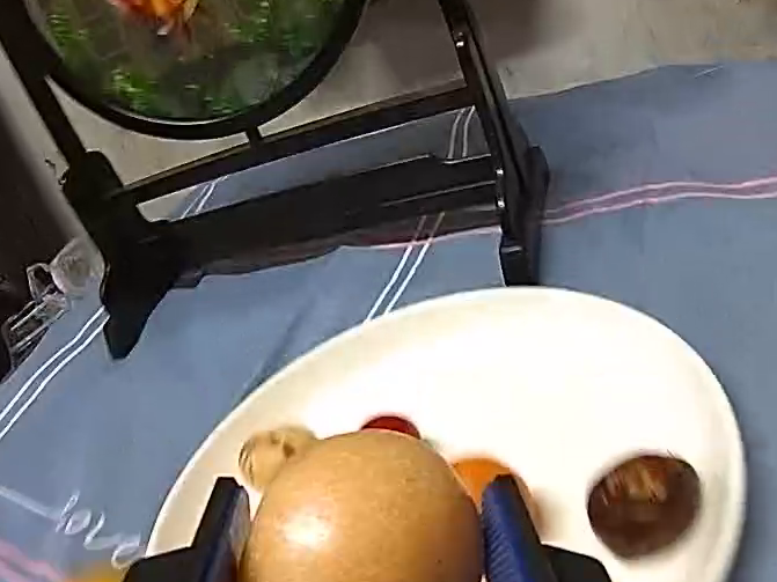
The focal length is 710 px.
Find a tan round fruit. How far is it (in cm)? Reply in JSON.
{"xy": [364, 562], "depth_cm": 9.9}
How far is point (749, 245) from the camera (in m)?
0.338
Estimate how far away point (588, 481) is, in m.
0.276
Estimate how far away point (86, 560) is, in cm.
35.6
